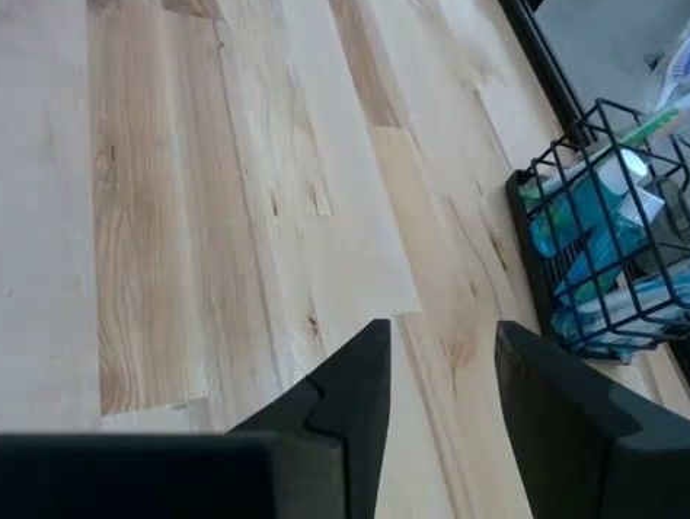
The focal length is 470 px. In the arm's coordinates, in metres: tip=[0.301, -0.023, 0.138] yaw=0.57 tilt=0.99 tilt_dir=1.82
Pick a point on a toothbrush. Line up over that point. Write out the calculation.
Toothbrush: at (681, 67)
Spot straight below the gripper: (285, 448)
Error right in the picture ≈ 0.202 m
Error up in the picture ≈ 0.229 m
Picture right, in the arm's axes = (cos(yaw), sin(yaw)) = (cos(0.57), sin(0.57)) = (0.842, 0.540)
Picture up, in the arm's axes = (-sin(yaw), cos(yaw)) = (-0.540, 0.842)
Move = error right × picture right + error up × picture up = 0.202 × (0.842, 0.540) + 0.229 × (-0.540, 0.842) = (0.046, 0.302) m
New position = tip + move = (0.301, -0.023) + (0.046, 0.302) = (0.347, 0.279) m
Length of the move = √(0.046² + 0.302²) = 0.305 m
Lined up before moving (within 0.02 m)? 0.305 ≥ 0.02, so no
